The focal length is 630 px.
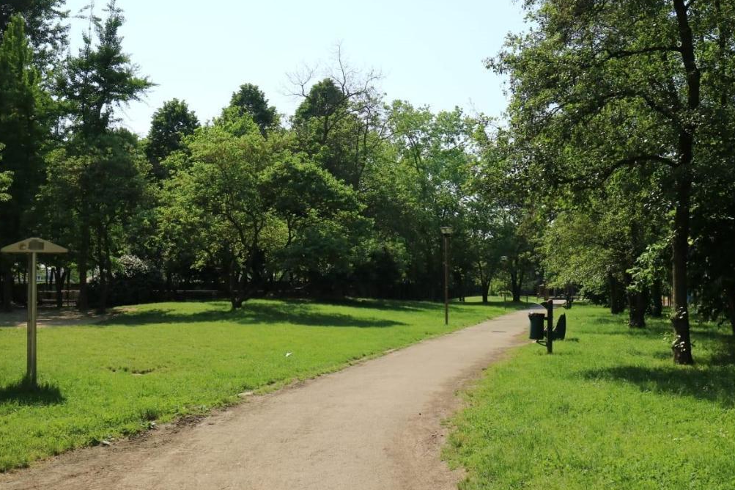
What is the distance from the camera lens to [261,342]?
17.3m

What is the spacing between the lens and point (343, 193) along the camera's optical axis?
3219 cm

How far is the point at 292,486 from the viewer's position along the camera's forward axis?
5746mm

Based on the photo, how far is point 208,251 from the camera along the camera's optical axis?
32505 millimetres

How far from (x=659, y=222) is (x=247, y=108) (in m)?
54.5

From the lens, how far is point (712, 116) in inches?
457

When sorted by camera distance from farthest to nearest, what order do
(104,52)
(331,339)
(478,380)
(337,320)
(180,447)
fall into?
(104,52), (337,320), (331,339), (478,380), (180,447)

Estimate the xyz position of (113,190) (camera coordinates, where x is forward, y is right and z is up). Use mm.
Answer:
(31071, -12336, 2651)

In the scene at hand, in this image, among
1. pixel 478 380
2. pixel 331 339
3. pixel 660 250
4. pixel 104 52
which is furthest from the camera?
pixel 104 52

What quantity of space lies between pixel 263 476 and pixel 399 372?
6.81 metres

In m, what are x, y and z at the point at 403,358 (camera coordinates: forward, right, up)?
(14.95, 0.85, -2.67)

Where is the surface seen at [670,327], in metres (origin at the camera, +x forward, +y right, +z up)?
(23.37, 11.28, -3.07)

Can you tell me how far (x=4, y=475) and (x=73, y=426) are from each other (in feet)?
5.08

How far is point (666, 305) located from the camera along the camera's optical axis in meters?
45.3

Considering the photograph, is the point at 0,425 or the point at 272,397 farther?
the point at 272,397

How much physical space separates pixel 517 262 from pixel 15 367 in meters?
54.1

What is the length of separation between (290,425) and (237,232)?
2497cm

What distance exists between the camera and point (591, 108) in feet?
43.0

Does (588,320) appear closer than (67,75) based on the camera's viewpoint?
Yes

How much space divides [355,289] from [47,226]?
77.0 feet

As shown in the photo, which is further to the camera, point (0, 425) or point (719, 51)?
point (719, 51)

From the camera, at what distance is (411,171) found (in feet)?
176

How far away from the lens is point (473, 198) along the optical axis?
176 ft
